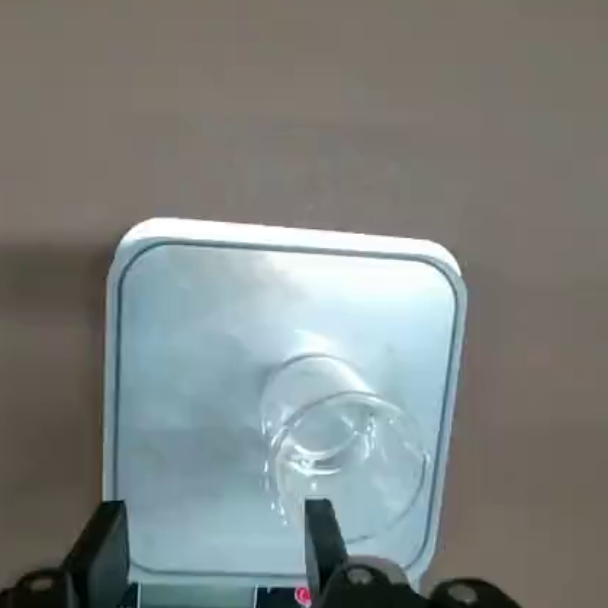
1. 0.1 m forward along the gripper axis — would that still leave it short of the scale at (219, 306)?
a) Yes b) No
b
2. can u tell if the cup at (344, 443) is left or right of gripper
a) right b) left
a
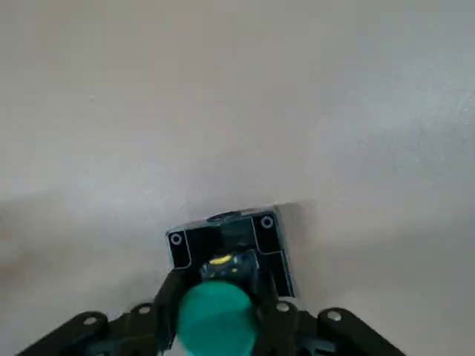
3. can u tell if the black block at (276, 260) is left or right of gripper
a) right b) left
a
